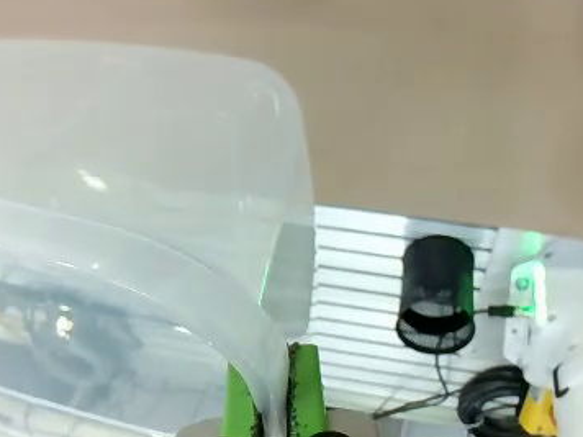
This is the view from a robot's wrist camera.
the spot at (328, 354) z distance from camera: 0.786 m
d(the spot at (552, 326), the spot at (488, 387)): 0.250 m
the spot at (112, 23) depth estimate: 0.378 m
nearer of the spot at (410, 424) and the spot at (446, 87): the spot at (446, 87)
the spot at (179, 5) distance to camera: 0.362 m
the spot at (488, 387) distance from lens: 0.744 m
